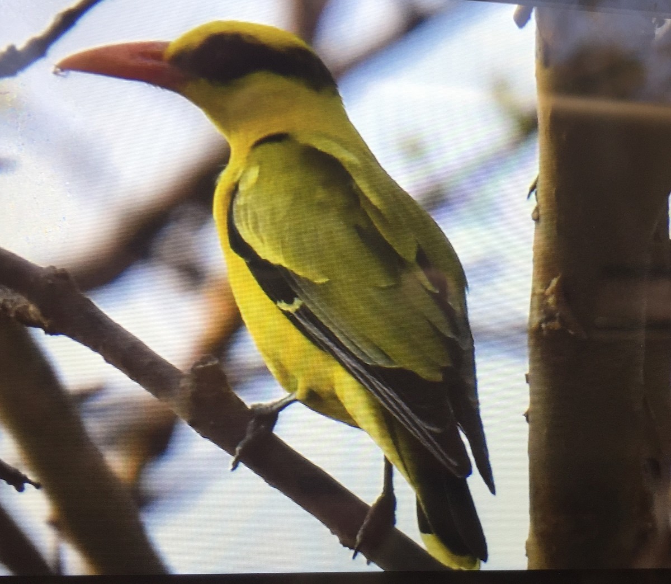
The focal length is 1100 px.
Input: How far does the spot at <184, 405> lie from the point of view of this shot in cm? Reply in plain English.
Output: The camera is 33.5 cm from the spot at <184, 405>.
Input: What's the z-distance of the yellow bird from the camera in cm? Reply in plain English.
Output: Around 33.7 cm.
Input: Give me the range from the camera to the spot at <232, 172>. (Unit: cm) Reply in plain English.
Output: That's 34.3 cm.
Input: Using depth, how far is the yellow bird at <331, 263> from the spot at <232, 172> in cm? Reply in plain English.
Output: Close to 4.3 cm.
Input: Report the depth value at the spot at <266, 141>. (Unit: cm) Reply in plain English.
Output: Maybe 34.6 cm.
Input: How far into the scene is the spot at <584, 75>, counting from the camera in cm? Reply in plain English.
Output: That's 36.6 cm.
